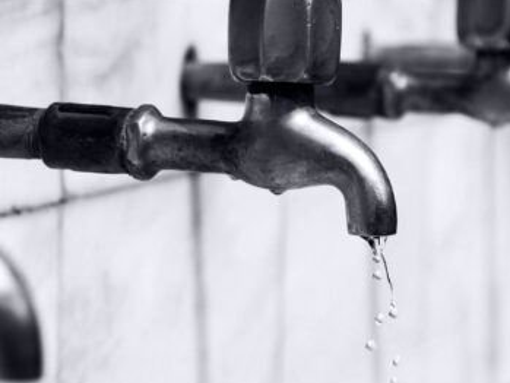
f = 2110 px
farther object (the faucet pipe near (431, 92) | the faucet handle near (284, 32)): The faucet pipe.
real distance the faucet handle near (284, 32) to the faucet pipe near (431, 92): 18 centimeters.
